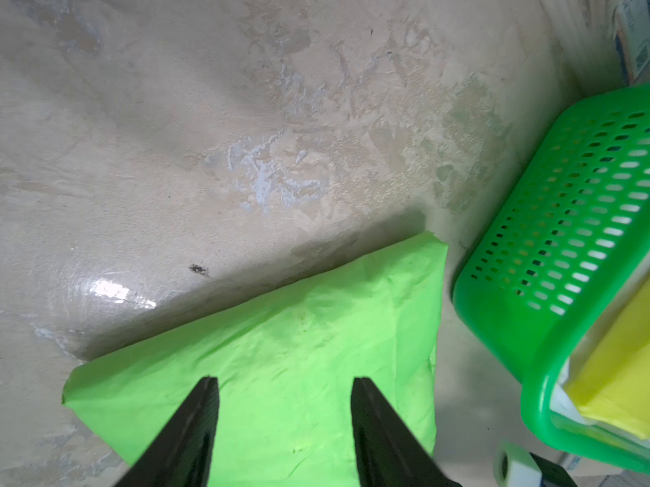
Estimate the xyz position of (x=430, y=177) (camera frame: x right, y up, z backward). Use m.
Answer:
(0.080, 0.048, -0.221)

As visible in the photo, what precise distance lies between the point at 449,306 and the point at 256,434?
0.647 feet

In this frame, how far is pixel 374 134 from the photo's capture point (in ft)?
0.626

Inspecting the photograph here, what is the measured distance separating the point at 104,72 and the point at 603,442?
37.4 cm

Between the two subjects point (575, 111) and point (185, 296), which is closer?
point (185, 296)

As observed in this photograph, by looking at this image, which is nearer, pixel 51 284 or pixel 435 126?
pixel 51 284

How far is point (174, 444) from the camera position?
0.193ft

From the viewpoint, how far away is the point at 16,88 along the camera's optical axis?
107mm

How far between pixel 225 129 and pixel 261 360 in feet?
0.433

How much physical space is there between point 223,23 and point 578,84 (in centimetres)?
29.0

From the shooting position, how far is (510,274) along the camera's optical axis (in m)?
0.221

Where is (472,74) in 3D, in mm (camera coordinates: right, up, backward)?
(104, 114, -209)

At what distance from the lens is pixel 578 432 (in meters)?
0.203

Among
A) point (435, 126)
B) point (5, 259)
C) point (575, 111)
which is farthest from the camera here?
point (575, 111)

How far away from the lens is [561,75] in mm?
244

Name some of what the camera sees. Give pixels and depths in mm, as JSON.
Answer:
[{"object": "basket", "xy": [586, 190], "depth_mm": 207}, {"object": "raincoat", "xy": [289, 337], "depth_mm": 169}]

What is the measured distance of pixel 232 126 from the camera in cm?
15.1

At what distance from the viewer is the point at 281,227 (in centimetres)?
18.2
